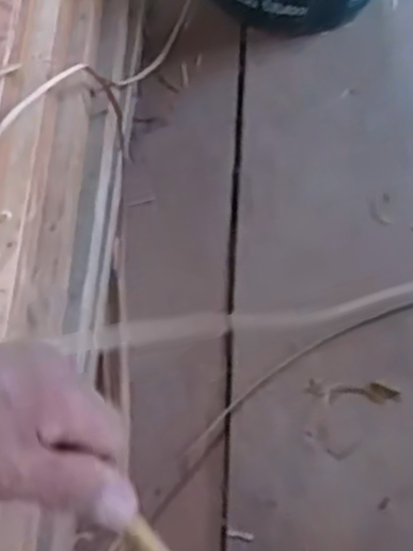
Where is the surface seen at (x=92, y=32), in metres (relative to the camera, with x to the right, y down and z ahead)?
(-0.136, -0.291, 0.893)

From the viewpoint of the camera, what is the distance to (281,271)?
967 millimetres

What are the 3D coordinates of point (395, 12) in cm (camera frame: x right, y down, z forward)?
(27.9, -39.3, 116.0)

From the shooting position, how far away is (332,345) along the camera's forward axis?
0.86 meters

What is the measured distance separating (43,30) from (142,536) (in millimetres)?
586

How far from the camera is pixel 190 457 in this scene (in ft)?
2.67

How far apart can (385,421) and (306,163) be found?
35.3 centimetres

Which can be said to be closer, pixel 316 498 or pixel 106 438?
pixel 106 438

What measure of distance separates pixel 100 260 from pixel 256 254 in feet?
0.74

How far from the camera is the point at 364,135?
104.2 cm

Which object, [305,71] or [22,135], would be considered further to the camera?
[305,71]

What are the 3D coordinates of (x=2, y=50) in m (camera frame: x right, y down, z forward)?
(-0.179, -0.198, 0.648)

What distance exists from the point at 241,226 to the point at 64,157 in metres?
0.28

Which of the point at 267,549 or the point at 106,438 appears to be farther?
the point at 267,549

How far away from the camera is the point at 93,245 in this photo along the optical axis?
80.3 cm

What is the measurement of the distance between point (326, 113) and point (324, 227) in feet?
0.59

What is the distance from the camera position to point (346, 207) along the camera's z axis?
988 millimetres

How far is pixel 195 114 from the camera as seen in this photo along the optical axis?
1.05 metres

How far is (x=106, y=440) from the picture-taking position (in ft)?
1.09

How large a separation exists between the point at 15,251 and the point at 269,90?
0.56 meters

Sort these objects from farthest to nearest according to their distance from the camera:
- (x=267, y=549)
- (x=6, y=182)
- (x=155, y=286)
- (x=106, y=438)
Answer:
1. (x=155, y=286)
2. (x=267, y=549)
3. (x=6, y=182)
4. (x=106, y=438)

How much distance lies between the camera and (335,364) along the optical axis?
0.85 m

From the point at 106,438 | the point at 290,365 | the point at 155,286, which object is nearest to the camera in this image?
the point at 106,438
